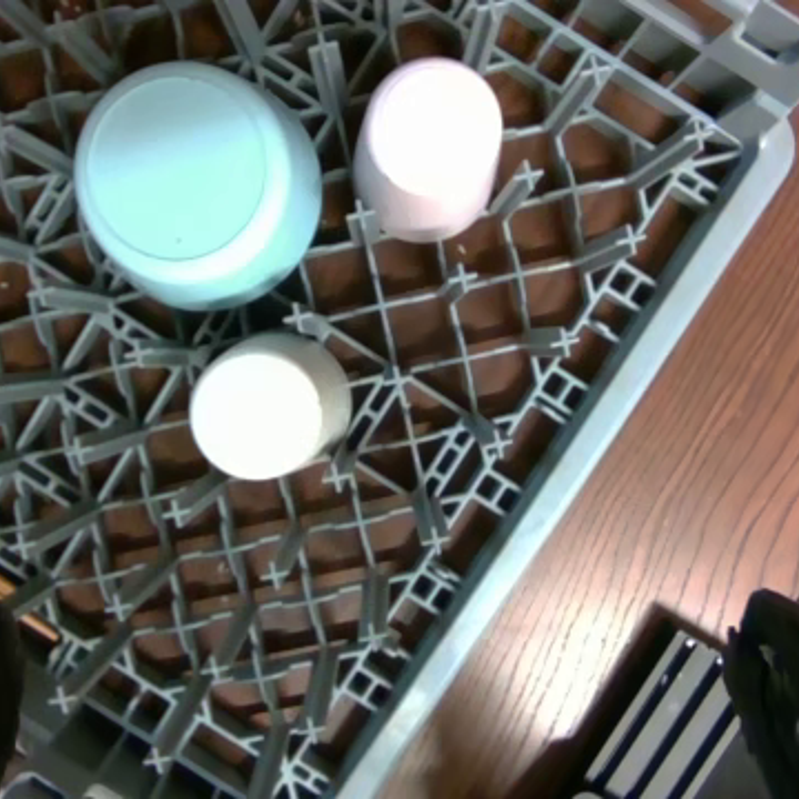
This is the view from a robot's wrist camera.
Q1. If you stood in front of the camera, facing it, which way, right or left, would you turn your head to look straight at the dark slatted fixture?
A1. left

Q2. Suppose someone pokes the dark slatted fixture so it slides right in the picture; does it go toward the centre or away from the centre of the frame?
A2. away from the centre

